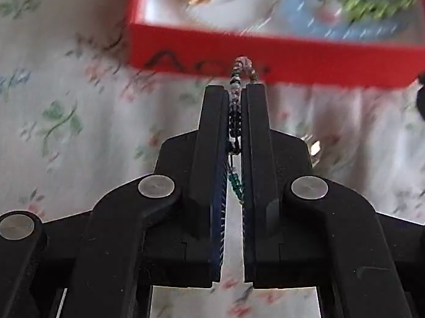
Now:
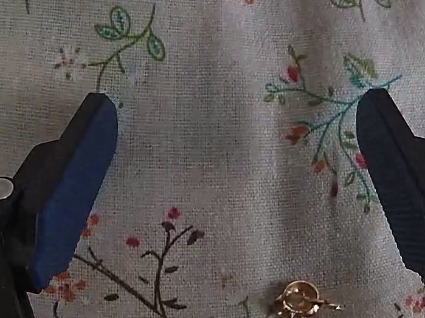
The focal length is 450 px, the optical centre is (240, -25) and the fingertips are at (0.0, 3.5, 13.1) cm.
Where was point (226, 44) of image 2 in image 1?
[115, 124]
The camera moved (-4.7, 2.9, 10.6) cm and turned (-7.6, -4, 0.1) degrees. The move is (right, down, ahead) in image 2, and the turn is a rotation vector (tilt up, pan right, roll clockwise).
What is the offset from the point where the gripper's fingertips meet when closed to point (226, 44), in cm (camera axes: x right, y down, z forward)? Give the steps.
Same point in image 1: (115, 124)
Lens distortion: too large to triangulate
Estimated depth ~ 13.8 cm
Right of the camera = (x - centre x) * depth / focal length = (226 - 240) * 13.8 / 450 = -0.4 cm
Down from the camera = (y - centre y) * depth / focal length = (44 - (-25)) * 13.8 / 450 = 2.1 cm
From the fingertips = (right, down, depth) - fingertips = (-0.4, 2.1, 13.8) - (0.0, 3.5, 13.1) = (-0.4, -1.4, 0.7) cm
Is that point where the fingertips would close? maybe
